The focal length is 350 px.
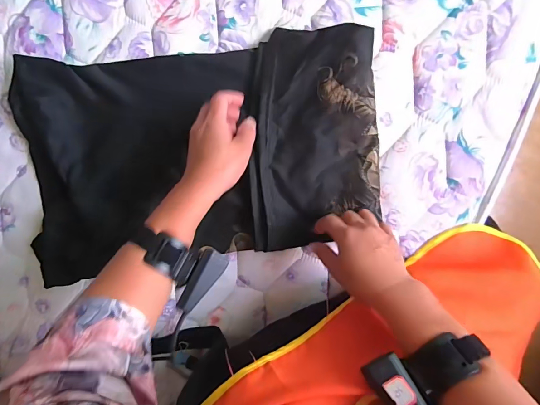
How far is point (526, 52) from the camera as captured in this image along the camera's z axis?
473mm

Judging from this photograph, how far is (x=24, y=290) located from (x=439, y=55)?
660 mm

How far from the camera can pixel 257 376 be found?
1.175 ft

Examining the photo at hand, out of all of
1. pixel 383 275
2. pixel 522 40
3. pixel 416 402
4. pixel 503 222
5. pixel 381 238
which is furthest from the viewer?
pixel 503 222

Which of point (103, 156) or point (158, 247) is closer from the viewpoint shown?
point (158, 247)

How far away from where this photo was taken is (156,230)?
329mm

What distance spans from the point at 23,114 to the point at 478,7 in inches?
24.04

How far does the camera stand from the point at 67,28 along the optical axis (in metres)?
0.465

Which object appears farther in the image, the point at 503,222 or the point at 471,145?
the point at 503,222

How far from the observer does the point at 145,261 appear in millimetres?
319

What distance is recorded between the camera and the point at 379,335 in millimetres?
399

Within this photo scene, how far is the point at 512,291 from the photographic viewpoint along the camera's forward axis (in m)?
0.427

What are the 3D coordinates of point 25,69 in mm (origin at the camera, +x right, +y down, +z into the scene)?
(-326, -177, 434)

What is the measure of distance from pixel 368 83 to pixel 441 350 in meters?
0.299

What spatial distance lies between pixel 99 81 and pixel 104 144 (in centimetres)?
8.5

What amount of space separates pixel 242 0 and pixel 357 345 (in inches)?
17.78

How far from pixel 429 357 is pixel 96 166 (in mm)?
429

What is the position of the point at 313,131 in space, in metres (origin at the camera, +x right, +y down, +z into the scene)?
(0.055, -0.091, 0.449)

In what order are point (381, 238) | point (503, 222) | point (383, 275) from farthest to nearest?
point (503, 222), point (381, 238), point (383, 275)

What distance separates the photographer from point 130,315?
0.975 feet

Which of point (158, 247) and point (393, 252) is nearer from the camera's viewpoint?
point (158, 247)

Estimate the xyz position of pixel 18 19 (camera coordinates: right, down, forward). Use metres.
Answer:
(-0.356, -0.260, 0.460)

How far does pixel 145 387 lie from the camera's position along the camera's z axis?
283mm
